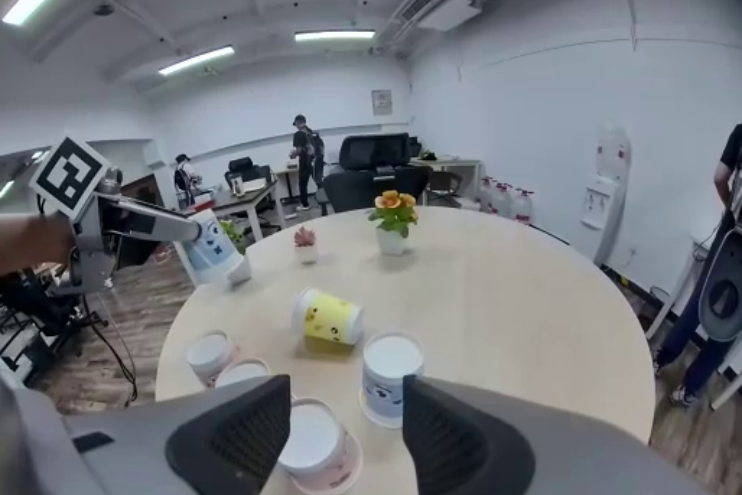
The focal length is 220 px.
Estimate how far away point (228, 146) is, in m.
3.871
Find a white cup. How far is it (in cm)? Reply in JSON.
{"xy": [391, 355], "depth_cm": 18.1}
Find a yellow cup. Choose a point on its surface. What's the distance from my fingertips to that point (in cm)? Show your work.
Where the fingertips would meet: at (332, 375), depth ≈ 10.7 cm
Yellow cup: at (325, 316), depth ≈ 27.7 cm
Forward = object depth - fingertip depth = 27.7 - 10.7 = 17.0 cm
Right of the fingertips ≈ -1.9 cm
Down from the fingertips ≈ 0.4 cm
Total distance = √(forward² + right² + down²) = √(17.0² + (-1.9)² + 0.4²) = 17.1 cm
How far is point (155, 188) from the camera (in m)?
3.767
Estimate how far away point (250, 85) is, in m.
3.359
